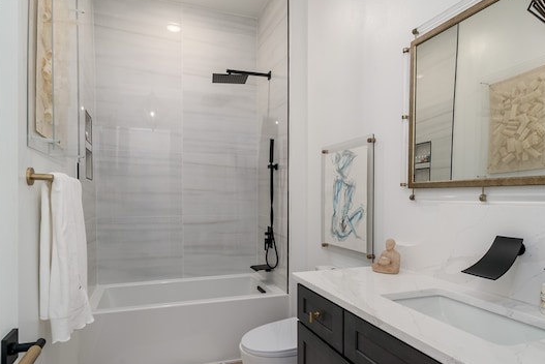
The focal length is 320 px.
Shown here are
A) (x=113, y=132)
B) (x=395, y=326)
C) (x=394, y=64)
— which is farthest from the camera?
(x=113, y=132)

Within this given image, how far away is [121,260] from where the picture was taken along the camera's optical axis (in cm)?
284

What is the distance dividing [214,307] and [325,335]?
4.19 ft

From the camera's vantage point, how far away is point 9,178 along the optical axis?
0.71m

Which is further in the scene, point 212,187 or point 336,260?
point 212,187

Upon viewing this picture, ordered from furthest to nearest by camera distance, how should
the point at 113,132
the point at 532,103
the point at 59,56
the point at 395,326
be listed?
the point at 113,132
the point at 59,56
the point at 532,103
the point at 395,326

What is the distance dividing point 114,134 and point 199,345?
1.93 meters

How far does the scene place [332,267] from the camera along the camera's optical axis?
2166 millimetres

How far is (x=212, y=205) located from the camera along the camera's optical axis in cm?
317

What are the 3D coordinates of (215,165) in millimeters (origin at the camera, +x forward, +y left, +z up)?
(3194, 568, 156)

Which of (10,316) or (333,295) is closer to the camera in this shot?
(10,316)

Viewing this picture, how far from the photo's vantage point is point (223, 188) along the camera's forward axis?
3218mm

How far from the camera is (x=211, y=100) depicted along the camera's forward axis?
320 centimetres

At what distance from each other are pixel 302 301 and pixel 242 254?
184 centimetres

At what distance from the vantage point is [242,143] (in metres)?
3.29

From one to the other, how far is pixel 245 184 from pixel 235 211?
294 millimetres

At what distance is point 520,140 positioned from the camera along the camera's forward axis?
1.18 m

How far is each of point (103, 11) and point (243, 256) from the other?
2567 millimetres

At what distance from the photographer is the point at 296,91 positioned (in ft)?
7.72

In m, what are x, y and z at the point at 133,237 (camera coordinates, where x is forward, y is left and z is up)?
(2.90, 1.27, -0.51)

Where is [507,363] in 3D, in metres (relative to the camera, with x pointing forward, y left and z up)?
(0.69, -0.51, -0.39)

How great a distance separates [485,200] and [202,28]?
113 inches

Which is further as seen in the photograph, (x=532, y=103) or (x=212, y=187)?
(x=212, y=187)
